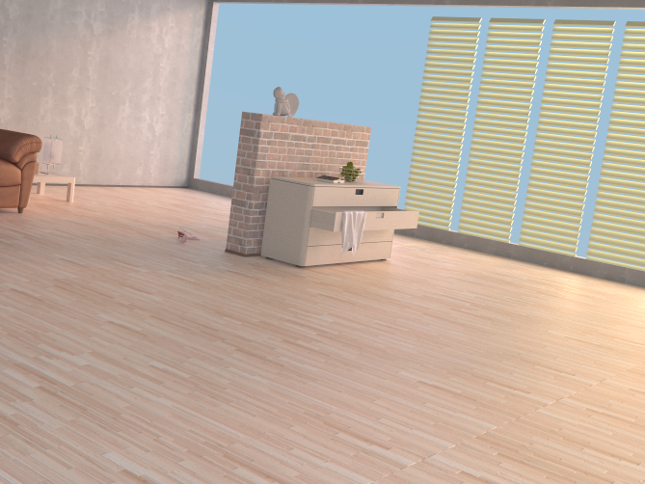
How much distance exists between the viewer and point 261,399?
10.7 feet

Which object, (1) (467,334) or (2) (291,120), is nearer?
(1) (467,334)

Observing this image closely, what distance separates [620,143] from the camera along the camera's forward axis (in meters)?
7.56

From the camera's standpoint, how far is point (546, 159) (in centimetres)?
794

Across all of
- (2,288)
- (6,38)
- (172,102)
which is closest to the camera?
(2,288)

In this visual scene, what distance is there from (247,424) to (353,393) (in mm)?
636

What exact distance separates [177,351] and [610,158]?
5142 mm

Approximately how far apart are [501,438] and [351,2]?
6785 millimetres

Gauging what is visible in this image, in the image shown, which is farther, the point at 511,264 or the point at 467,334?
the point at 511,264

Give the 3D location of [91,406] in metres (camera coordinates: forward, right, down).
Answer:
(2.92, -0.80, 0.57)

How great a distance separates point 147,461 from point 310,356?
1460 millimetres

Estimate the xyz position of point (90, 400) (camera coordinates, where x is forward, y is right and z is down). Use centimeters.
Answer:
(298, -82, 56)

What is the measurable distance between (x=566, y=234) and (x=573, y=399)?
4228mm

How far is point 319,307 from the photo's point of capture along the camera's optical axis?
16.3 ft

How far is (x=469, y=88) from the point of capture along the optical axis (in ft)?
27.5

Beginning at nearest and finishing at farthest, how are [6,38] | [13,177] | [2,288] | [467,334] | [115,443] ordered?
[115,443]
[2,288]
[467,334]
[13,177]
[6,38]

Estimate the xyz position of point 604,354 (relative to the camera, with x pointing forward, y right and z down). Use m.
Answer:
(4.79, 1.53, 0.61)

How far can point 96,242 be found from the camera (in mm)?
6063

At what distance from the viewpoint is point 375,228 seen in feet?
21.0

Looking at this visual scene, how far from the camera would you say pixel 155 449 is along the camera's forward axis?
2647 mm

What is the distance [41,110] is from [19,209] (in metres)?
2.29

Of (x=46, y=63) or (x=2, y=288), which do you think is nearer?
(x=2, y=288)

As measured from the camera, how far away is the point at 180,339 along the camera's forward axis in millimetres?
3894
